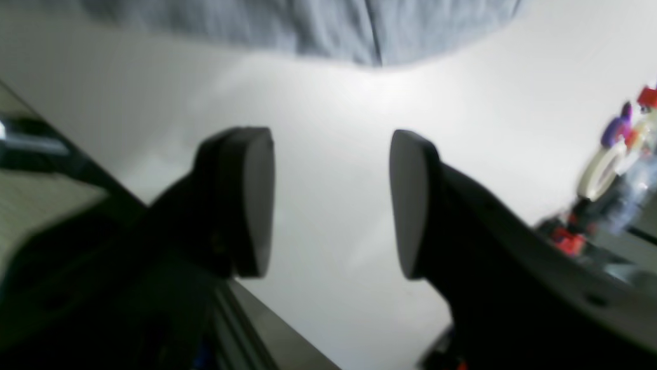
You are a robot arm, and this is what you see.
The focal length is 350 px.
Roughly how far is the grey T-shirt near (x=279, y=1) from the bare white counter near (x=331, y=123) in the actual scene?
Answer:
8.5 centimeters
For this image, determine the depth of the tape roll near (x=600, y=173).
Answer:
68.5 centimeters
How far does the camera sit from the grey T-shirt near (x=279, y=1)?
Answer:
18.4 centimeters
